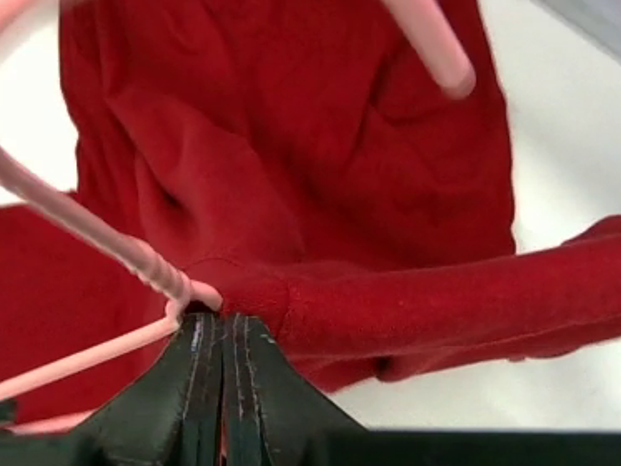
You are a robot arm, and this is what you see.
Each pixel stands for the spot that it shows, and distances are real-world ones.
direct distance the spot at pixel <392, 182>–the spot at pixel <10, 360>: 31 centimetres
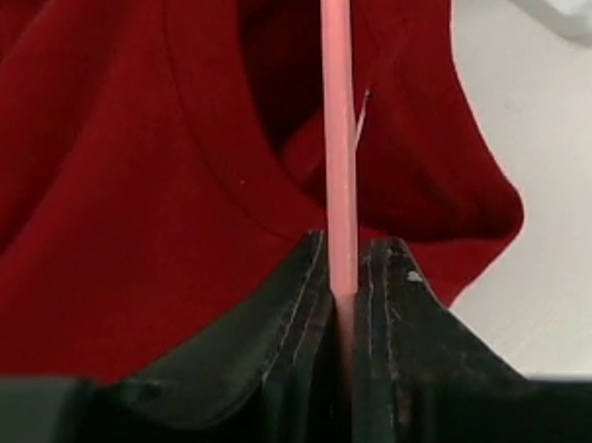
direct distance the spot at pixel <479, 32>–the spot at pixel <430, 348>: 50 centimetres
